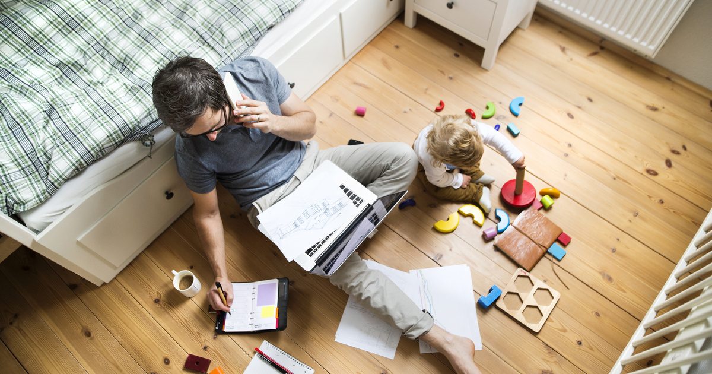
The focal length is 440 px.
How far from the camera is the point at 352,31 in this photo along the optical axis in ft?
6.61

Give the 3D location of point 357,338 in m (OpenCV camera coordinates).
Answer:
(0.01, 0.52, 1.51)

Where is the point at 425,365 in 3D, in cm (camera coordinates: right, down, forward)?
(23, 59, 146)

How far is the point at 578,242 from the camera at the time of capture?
5.38ft

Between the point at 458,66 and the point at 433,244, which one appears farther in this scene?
the point at 458,66

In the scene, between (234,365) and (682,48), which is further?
(682,48)

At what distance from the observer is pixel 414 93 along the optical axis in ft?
6.60

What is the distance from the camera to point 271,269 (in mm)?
1653

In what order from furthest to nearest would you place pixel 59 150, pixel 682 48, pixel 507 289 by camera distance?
pixel 682 48 > pixel 507 289 > pixel 59 150

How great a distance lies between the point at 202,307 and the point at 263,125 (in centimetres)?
74

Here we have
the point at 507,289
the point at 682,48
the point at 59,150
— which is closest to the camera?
the point at 59,150

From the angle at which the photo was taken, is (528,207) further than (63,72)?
Yes

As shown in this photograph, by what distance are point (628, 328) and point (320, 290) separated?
1.06 m

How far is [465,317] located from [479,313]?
5 cm

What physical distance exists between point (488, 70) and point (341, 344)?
4.57ft

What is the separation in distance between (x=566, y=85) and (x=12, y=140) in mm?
2102

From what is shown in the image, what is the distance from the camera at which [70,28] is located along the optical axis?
143 centimetres

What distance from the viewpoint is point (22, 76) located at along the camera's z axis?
134cm

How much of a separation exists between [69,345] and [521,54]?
2.24 m

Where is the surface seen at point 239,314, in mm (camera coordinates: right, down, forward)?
(-413, 453, 1556)

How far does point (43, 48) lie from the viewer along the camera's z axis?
1395 millimetres

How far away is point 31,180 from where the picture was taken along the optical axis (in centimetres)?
124

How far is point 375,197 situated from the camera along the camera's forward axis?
56.9 inches
